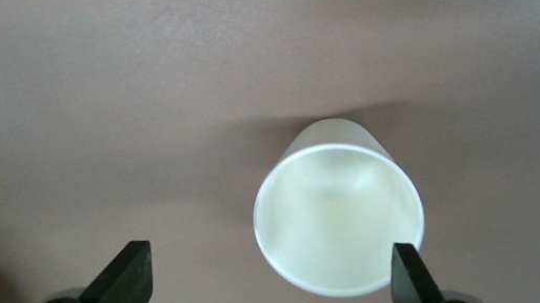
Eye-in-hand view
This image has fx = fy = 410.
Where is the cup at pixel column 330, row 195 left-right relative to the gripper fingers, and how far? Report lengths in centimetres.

right by 3.2

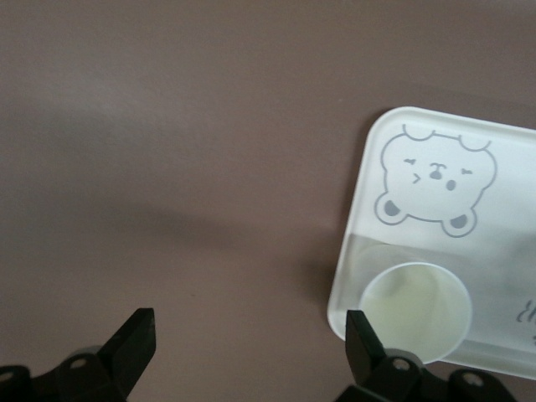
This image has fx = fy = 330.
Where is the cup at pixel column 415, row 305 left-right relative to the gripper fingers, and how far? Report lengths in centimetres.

right by 14.6

